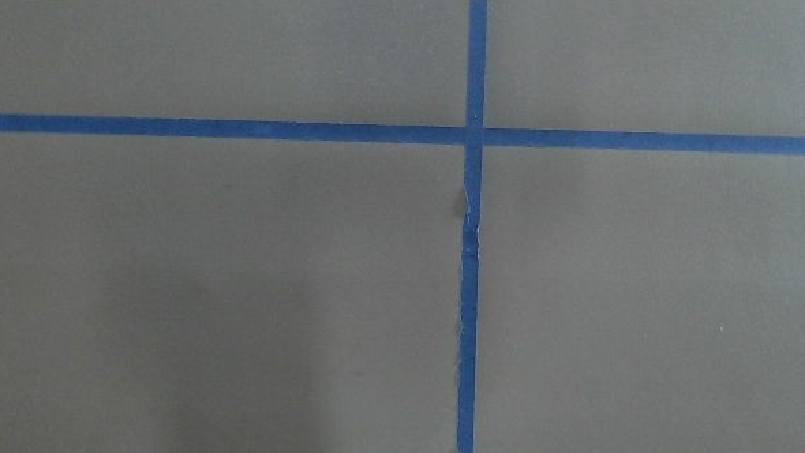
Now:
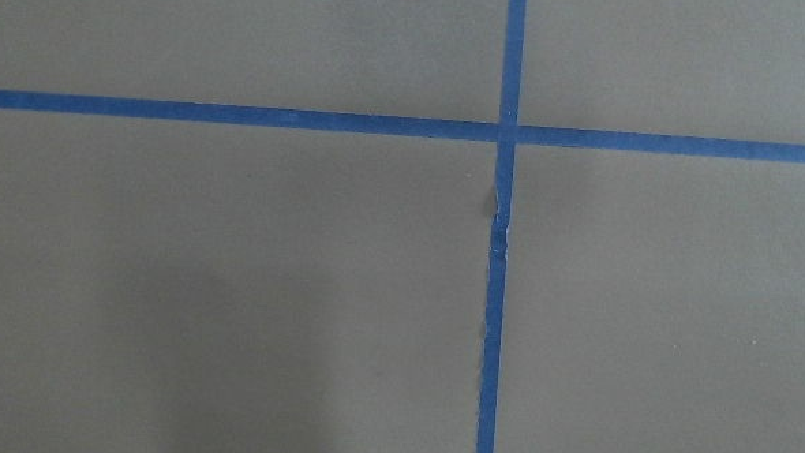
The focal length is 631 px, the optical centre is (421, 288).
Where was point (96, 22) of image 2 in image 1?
[73, 45]
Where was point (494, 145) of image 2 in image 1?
[462, 148]
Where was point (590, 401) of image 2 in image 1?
[565, 392]
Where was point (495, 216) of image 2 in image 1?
[466, 216]
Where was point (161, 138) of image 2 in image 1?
[140, 154]
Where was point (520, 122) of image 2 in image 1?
[486, 125]
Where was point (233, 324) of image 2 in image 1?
[217, 330]
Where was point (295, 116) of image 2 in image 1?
[268, 128]
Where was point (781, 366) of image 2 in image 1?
[749, 351]
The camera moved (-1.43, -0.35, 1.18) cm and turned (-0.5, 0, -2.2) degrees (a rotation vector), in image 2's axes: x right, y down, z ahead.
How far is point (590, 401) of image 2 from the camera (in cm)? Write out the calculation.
In image 1: (565, 392)
Lens distortion: small
Without the rotation = (565, 392) rotated by (0.5, 0, 2.2) degrees = (561, 392)
Disparity in x = 561 − 590 = -29 px
Pixels from centre = 561 − 421 = 140 px
Depth = (focal length × move right − pixels from centre × move ahead) ÷ disparity = (631 × (-1.43) − 140 × 1.18) ÷ (-29) = (-902.33 − 165.2) ÷ (-29) = -1067.53 ÷ (-29) = 36.8 cm
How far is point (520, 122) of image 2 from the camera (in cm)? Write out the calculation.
In image 1: (486, 125)
Lens distortion: small
Without the rotation = (486, 125) rotated by (0.5, 0, 2.2) degrees = (492, 122)
Disparity in x = 492 − 520 = -28 px
Pixels from centre = 492 − 421 = 71 px
Depth = (focal length × move right − pixels from centre × move ahead) ÷ disparity = (631 × (-1.43) − 71 × 1.18) ÷ (-28) = (-902.33 − 83.78) ÷ (-28) = -986.11 ÷ (-28) = 35.2 cm
